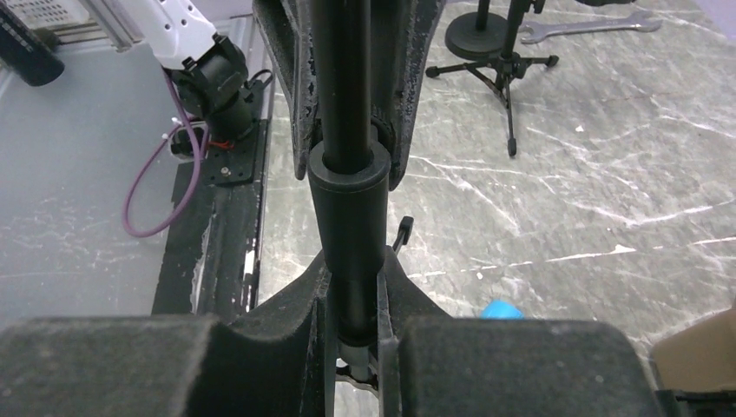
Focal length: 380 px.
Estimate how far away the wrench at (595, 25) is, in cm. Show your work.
True size ≈ 20.8 cm
Edge pixels: (527, 32), (657, 20)
Size in pixels = √((657 - 527)² + (32 - 20)²) = 131 px
Distance from the camera = focal length · true size / size in pixels = 380 · 20.8 / 131 = 60.3 cm
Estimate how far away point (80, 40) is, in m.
0.74
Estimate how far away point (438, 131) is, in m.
0.53
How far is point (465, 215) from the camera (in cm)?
46.2
